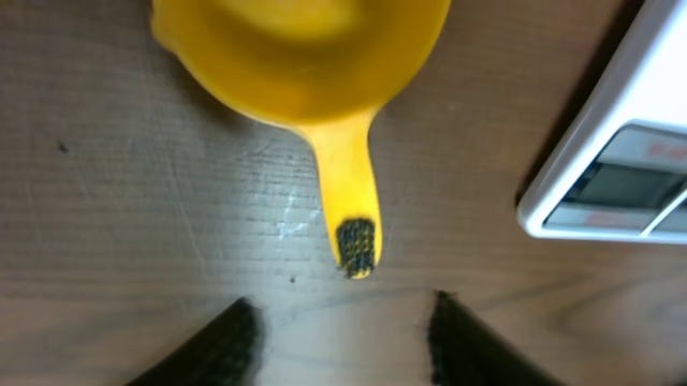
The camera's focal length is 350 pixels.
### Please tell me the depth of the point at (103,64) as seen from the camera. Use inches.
Depth: 3.9 inches.

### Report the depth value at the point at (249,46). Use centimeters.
That's 10.0 centimeters.

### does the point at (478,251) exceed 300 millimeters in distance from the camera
No.

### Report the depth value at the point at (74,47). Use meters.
0.096 meters from the camera.

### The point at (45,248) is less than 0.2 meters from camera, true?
Yes.

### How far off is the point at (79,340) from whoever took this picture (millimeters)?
It's about 155 millimeters away.

